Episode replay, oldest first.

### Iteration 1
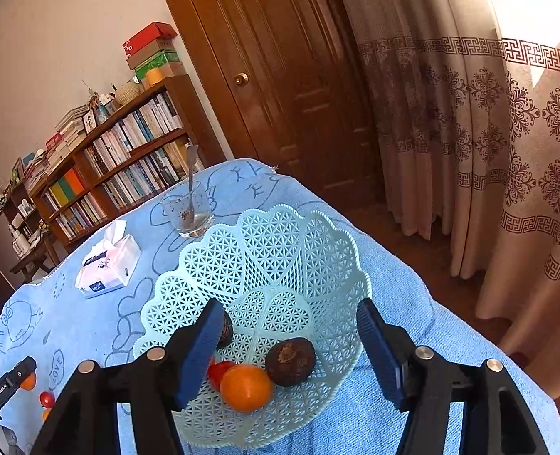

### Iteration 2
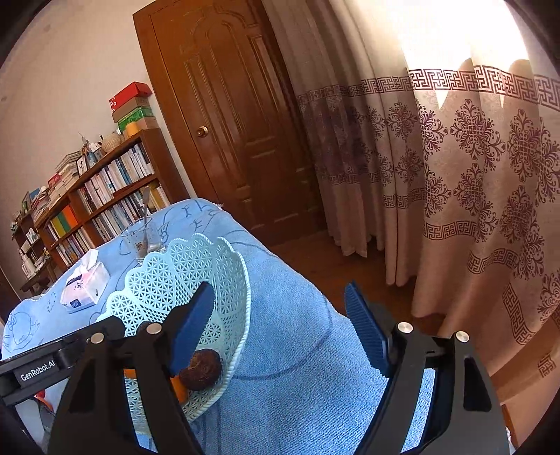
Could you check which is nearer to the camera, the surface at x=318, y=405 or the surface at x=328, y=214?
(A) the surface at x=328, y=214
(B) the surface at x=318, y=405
B
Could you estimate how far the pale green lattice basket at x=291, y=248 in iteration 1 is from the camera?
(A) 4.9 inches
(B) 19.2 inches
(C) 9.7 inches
C
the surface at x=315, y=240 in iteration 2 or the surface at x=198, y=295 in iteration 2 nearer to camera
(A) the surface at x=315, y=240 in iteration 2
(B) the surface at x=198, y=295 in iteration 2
B
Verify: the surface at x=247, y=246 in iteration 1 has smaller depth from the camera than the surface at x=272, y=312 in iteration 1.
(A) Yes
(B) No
B
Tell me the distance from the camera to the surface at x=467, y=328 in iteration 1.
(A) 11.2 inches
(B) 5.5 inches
B
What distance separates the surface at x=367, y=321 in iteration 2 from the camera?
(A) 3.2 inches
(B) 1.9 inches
A
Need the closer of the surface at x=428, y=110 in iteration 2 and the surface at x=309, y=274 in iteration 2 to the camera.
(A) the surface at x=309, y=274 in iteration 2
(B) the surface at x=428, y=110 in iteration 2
B
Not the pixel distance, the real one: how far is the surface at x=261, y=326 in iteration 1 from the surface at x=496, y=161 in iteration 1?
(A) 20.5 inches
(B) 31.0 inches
B
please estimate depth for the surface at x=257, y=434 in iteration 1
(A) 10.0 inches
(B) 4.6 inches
B
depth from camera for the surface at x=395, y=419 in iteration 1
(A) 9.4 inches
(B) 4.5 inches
B
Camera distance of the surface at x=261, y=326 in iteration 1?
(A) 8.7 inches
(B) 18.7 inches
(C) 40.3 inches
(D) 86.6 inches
A
